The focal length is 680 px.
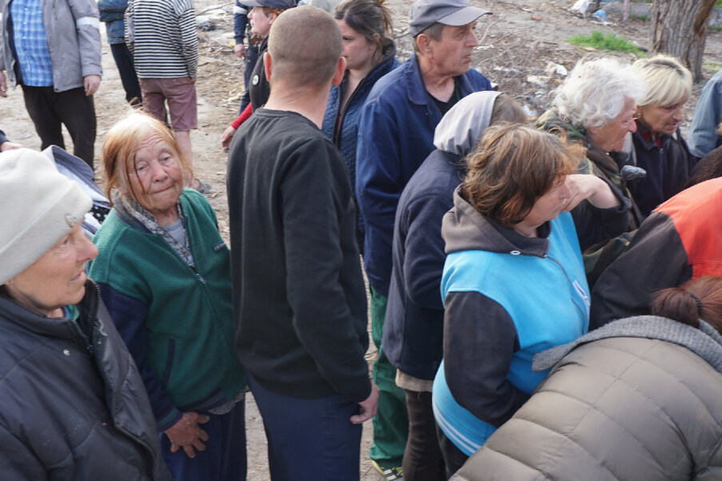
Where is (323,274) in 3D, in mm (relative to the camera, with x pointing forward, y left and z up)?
(1900, 106, -94)

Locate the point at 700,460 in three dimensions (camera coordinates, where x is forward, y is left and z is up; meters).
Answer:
(1.51, -0.75, -0.49)

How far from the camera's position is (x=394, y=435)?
3.25 metres

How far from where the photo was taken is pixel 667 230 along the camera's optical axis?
216 cm

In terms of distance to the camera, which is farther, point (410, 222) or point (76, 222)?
point (410, 222)

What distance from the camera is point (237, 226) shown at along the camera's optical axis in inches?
84.0

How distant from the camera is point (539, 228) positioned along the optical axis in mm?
2071

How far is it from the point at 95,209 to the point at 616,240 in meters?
2.00

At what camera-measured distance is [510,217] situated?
6.29 ft

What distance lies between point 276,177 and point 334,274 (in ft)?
1.05

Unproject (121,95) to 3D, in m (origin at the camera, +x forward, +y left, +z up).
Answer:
(9.05, 3.20, 1.94)

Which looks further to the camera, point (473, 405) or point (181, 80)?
point (181, 80)

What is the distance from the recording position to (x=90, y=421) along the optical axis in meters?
1.63

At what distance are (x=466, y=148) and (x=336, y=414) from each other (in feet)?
3.17

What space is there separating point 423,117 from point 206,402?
4.99 ft

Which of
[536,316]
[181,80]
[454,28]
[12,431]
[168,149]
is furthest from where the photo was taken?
[181,80]

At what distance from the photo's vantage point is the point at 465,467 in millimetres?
1616

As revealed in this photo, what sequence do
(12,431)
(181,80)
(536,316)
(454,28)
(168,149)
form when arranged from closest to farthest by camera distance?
1. (12,431)
2. (536,316)
3. (168,149)
4. (454,28)
5. (181,80)

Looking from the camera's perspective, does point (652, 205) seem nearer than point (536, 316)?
No

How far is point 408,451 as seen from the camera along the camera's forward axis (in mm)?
2714

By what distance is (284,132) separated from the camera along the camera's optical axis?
192cm

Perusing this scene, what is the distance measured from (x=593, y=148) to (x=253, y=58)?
11.9ft

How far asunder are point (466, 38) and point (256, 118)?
1384 mm
